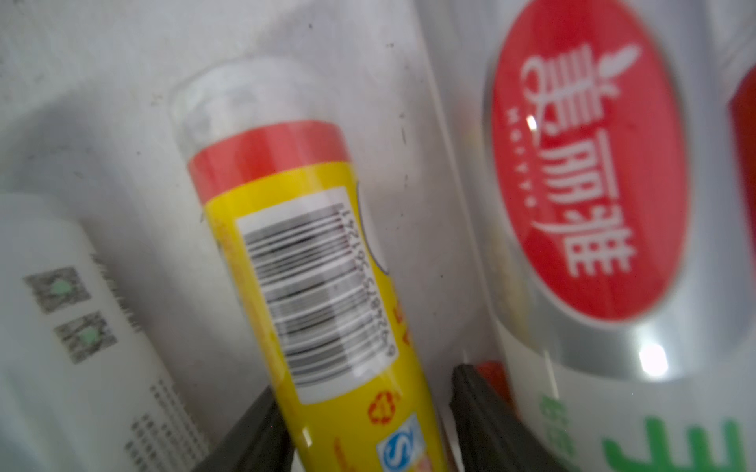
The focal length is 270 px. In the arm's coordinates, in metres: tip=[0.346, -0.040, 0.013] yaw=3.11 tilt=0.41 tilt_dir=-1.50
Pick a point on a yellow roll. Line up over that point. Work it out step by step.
Yellow roll: pixel (319, 266)
Going straight down, the gripper lands at: (375, 376)
Error right in the image ≈ -0.011 m
Error up in the image ≈ 0.046 m
Image right, in the arm's axes = (cos(yaw), sin(yaw)) = (cos(3.11), sin(3.11)) = (-1.000, 0.032)
Image up, in the arm's axes = (-sin(yaw), cos(yaw)) = (-0.032, -1.000)
Move = error right × image right + error up × image up = -0.011 × (-1.000, 0.032) + 0.046 × (-0.032, -1.000) = (0.010, -0.046) m
New position = tip + move = (0.346, -0.040) + (0.010, -0.046) = (0.356, -0.086) m
Length of the move = √(0.010² + (-0.046)²) = 0.047 m
Already lined up (within 0.02 m)? 0.047 ≥ 0.02, so no
